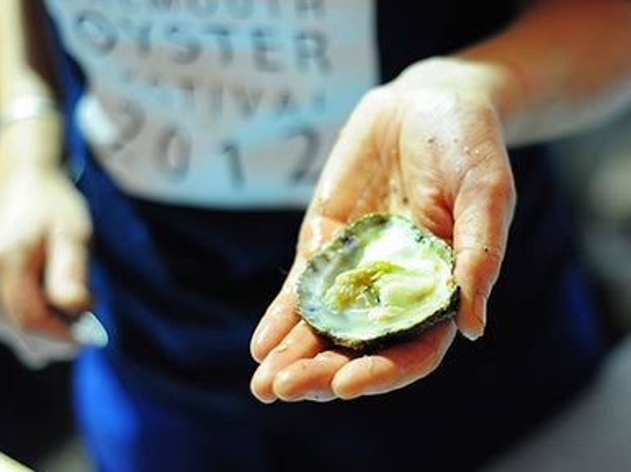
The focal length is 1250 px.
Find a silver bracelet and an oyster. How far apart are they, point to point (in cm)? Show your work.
Silver bracelet: pixel (23, 111), depth ~ 90.4 cm
Oyster: pixel (378, 283), depth ~ 69.7 cm
Offset across the image ~ 28.1 cm
Depth offset = 90.4 - 69.7 = 20.7 cm
Total distance = sqrt(offset across the image**2 + depth offset**2) = sqrt(28.1**2 + 20.7**2) = 34.9 cm
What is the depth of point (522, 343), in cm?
81.1
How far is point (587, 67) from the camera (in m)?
0.742
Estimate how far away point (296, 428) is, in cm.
81.5
